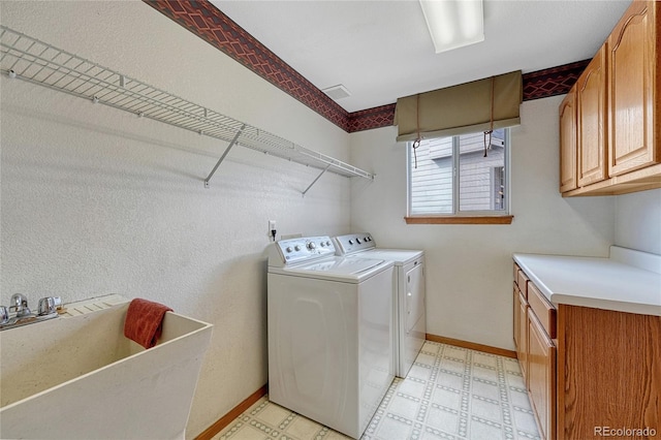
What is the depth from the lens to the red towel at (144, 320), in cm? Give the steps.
Edges: (158, 302), (139, 345)
True size across the view ≈ 16.7 cm
Apparent size = √((158 - 139)² + (345 - 302)²) = 47 px
Focal length ≈ 270 px
Distance = focal length · true size / apparent size = 270 · 16.7 / 47 = 95.9 cm
